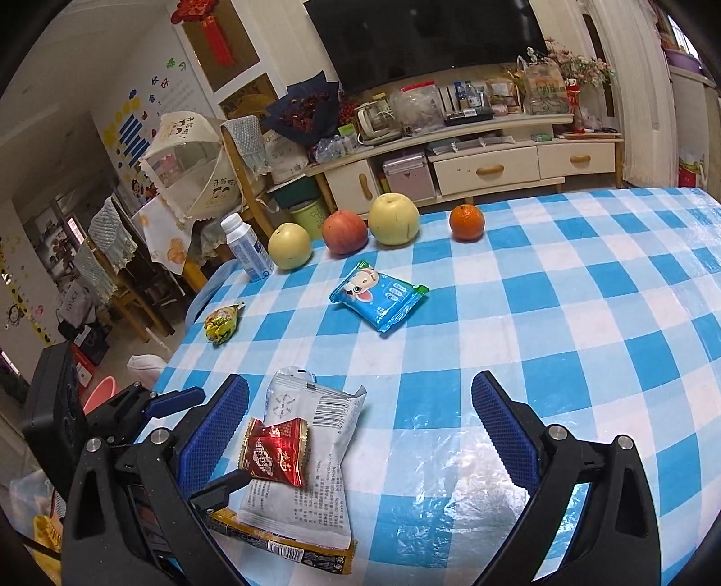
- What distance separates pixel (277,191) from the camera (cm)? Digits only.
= 153.6
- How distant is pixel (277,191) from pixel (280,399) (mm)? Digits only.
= 1563
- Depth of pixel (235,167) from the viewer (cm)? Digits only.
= 121.8
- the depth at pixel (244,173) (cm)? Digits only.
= 126.8
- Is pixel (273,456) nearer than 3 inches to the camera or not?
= nope
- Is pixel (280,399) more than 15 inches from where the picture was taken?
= nope
